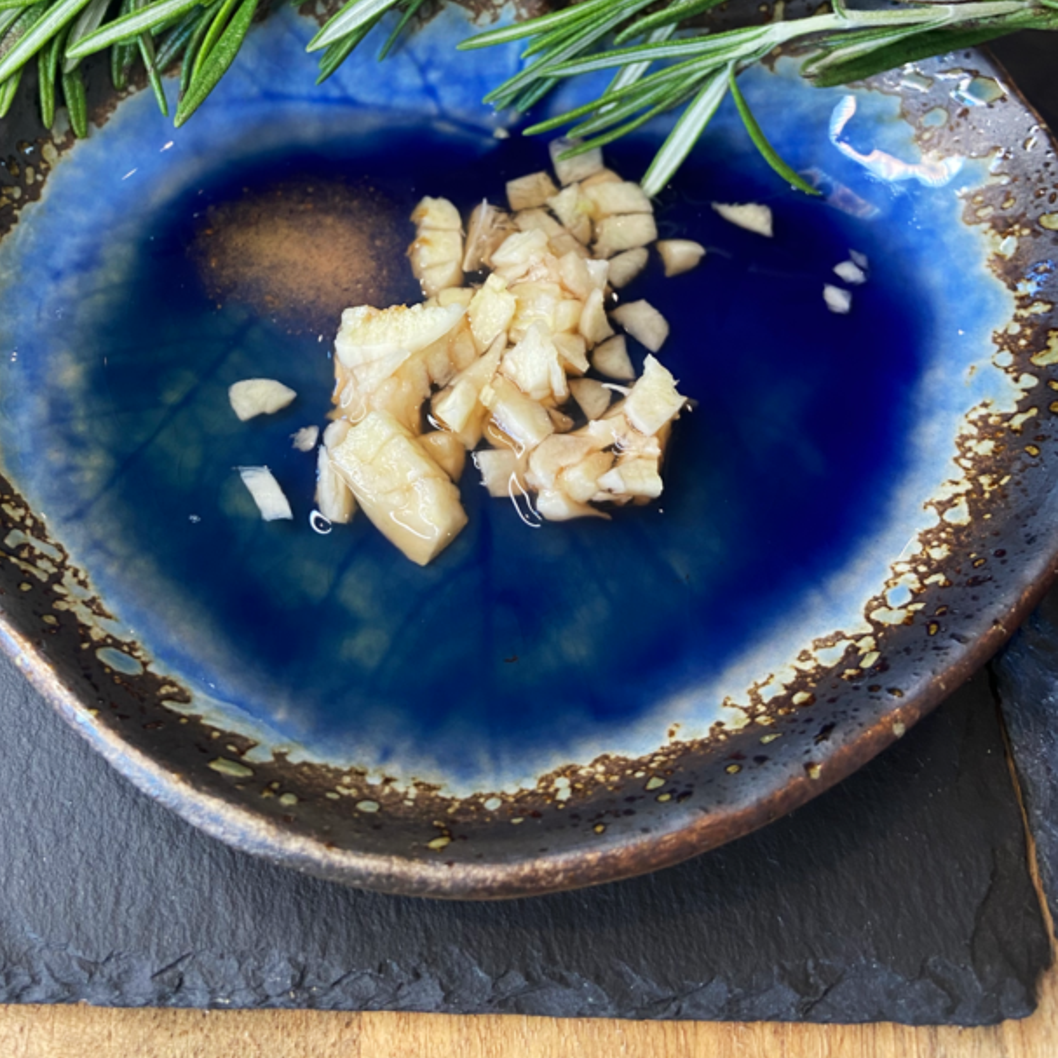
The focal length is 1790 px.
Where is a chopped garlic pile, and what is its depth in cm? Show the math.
Pixel: (509, 365)
Edges: (347, 522), (647, 199)
Span in pixels = sqrt((647 - 347)**2 + (522 - 199)**2) = 441 px
Physical span ~ 5.7 cm
Distance from the camera = focal length * physical span / span in pixels = 1790 * 5.7 / 441 = 23.1 cm
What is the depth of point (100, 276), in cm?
24.5
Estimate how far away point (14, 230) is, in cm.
24.4
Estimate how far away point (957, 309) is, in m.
0.237
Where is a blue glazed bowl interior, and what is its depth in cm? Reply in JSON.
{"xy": [504, 590], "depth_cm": 22.1}
